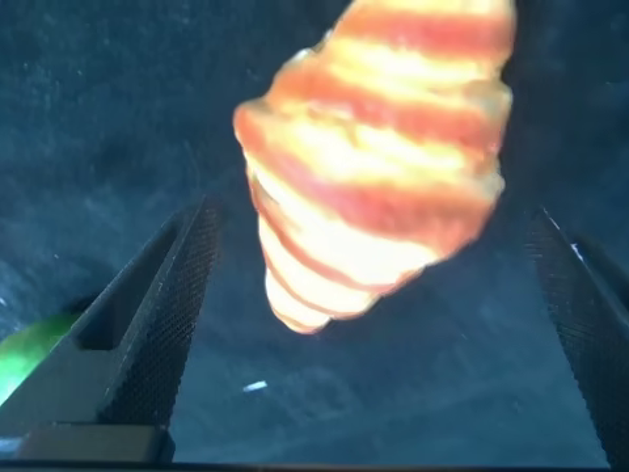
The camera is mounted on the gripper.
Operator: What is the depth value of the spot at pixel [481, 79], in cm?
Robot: 10.8 centimeters
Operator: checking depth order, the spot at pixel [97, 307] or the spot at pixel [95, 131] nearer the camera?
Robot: The spot at pixel [97, 307]
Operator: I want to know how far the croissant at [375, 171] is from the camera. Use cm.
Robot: 11.0 centimeters
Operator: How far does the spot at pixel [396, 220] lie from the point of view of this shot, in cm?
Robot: 11.5 centimeters
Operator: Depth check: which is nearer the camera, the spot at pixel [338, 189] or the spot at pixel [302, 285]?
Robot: The spot at pixel [338, 189]
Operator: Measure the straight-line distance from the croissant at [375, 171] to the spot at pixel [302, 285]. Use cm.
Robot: 5.3 centimeters
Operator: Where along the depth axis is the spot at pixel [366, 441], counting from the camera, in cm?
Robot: 27.2 centimeters
